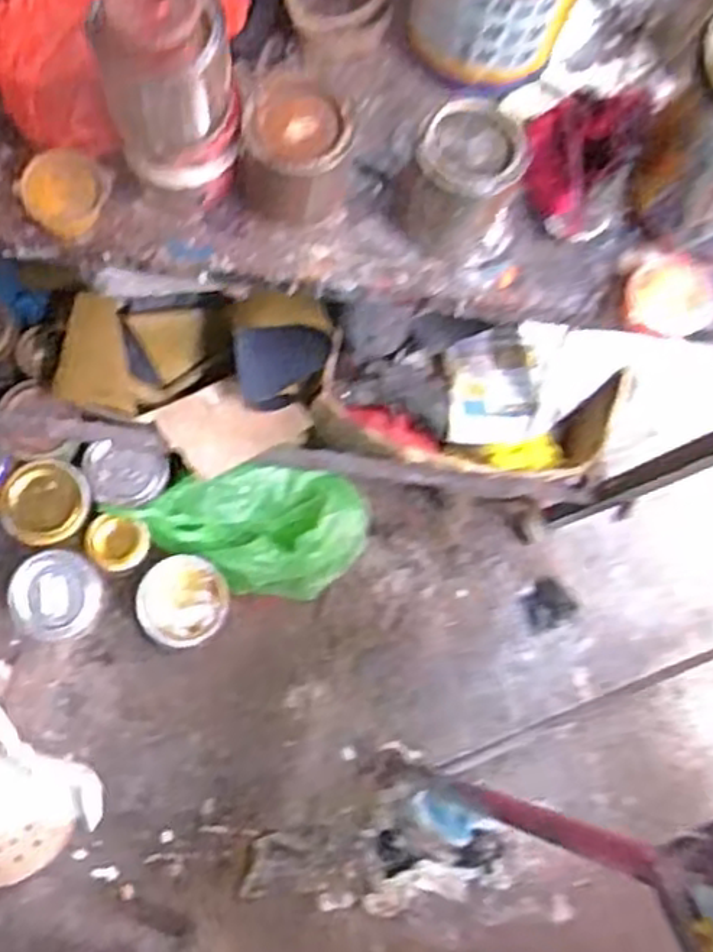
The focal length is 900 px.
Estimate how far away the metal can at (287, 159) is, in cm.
56.3
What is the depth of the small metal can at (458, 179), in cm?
56.3
